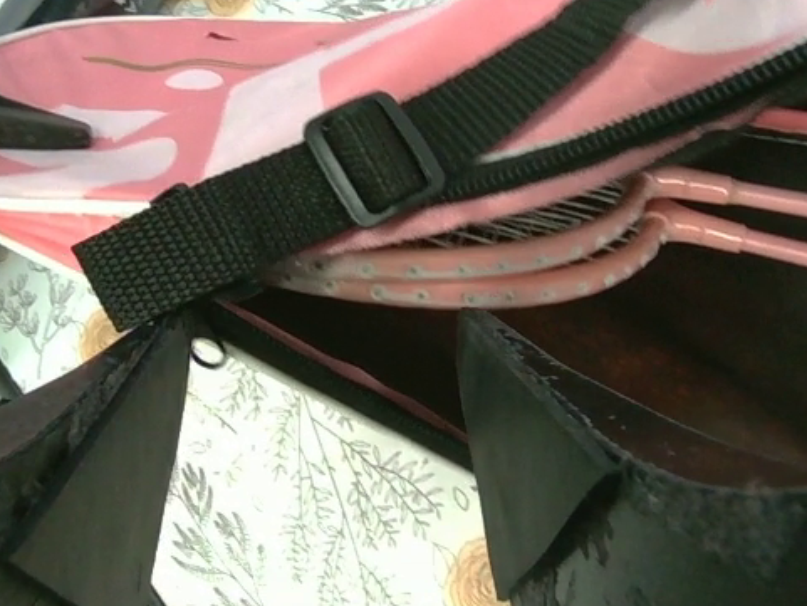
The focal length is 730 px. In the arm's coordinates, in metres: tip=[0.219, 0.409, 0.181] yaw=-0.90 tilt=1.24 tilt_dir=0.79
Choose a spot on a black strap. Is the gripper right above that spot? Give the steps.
Black strap: pixel (383, 150)
Going straight down, the gripper lands at: (467, 414)
Error right in the picture ≈ 0.019 m (measured parallel to the ground, though from here the point appears left of the landing spot)
Error up in the picture ≈ 0.028 m
Picture right, in the arm's axes = (cos(yaw), sin(yaw)) = (cos(-0.90), sin(-0.90)) = (0.622, -0.783)
Picture up, in the arm's axes = (-sin(yaw), cos(yaw)) = (0.783, 0.622)
Move = error right × picture right + error up × picture up = 0.019 × (0.622, -0.783) + 0.028 × (0.783, 0.622) = (0.034, 0.003) m
Target = tip + move = (0.219, 0.409) + (0.034, 0.003) = (0.253, 0.412) m
Length of the move = √(0.034² + 0.003²) = 0.034 m
Lined up (within 0.02 m)? 0.034 ≥ 0.02, so no
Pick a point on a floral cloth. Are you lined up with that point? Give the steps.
Floral cloth: pixel (319, 541)
Going straight down, the gripper lands at: (467, 414)
Error right in the picture ≈ -0.065 m
Error up in the picture ≈ -0.050 m
Picture right, in the arm's axes = (cos(yaw), sin(yaw)) = (cos(-0.90), sin(-0.90)) = (0.622, -0.783)
Picture up, in the arm's axes = (-sin(yaw), cos(yaw)) = (0.783, 0.622)
Move = error right × picture right + error up × picture up = -0.065 × (0.622, -0.783) + (-0.050) × (0.783, 0.622) = (-0.080, 0.020) m
Target = tip + move = (0.219, 0.409) + (-0.080, 0.020) = (0.139, 0.429) m
Length of the move = √((-0.080)² + 0.020²) = 0.082 m
Lined up (within 0.02 m)? 0.082 ≥ 0.02, so no
